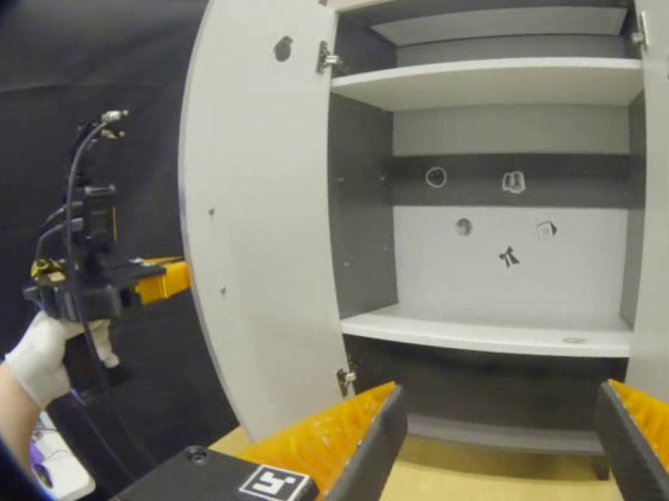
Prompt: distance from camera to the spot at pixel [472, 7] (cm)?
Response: 50.4

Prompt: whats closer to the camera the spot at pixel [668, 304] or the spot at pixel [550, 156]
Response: spot at pixel [668, 304]

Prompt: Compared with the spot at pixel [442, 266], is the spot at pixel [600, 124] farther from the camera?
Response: no

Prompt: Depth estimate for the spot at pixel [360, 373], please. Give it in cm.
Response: 74.8

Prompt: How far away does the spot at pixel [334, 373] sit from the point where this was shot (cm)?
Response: 69.4

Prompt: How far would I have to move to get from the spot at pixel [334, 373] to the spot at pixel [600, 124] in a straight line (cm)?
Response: 80.8

